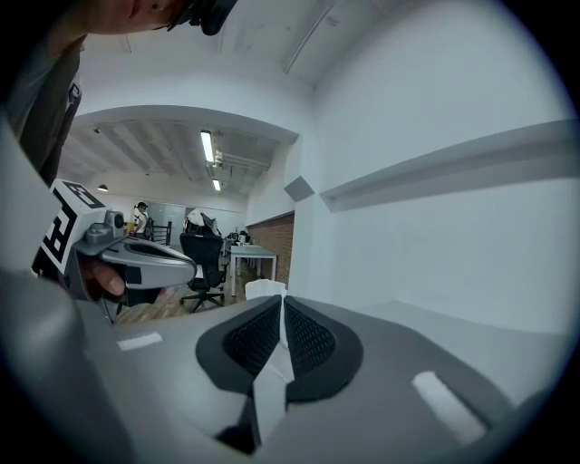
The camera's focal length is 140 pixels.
The spot at x=404, y=234 is less than 1 metre from camera, true?
Answer:
yep
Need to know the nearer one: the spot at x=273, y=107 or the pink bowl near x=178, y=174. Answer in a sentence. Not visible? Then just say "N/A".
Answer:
N/A
Find a desk. Give the pixel, then the depth in meters. Not visible? Then just say "N/A".
Answer:
x=248, y=254, 2.38 metres
